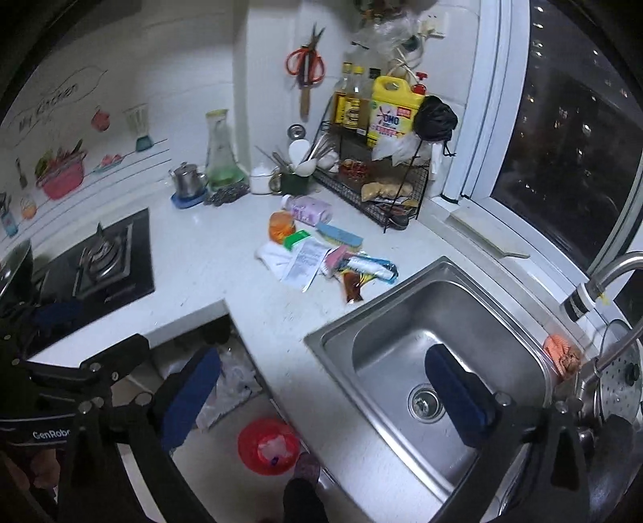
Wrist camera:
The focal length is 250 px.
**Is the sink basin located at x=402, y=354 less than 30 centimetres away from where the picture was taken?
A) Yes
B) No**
B

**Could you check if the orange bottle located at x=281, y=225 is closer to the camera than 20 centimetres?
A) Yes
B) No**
B

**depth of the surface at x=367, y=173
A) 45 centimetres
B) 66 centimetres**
B

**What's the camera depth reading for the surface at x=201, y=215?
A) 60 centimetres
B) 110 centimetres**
A

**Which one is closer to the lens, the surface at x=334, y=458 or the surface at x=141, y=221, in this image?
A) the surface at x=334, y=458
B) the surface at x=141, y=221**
A

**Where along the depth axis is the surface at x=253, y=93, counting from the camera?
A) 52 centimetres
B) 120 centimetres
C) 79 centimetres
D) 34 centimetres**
A

